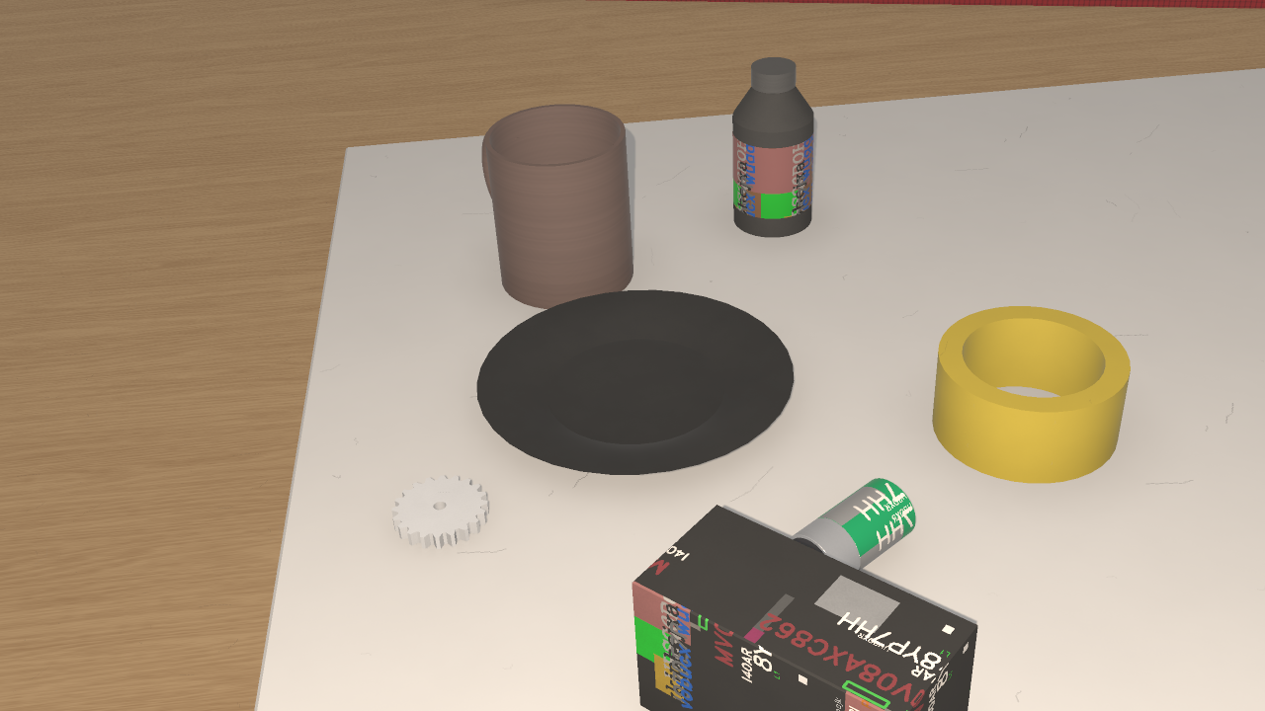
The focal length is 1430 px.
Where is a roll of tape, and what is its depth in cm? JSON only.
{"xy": [1028, 424], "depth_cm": 74.7}
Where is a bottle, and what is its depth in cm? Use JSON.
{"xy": [773, 153], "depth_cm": 96.0}
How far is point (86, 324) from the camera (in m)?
2.467
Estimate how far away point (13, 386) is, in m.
2.322
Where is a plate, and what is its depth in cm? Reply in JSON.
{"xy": [634, 382], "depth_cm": 85.6}
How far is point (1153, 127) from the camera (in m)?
1.106
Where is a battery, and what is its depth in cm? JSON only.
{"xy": [862, 524], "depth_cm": 70.3}
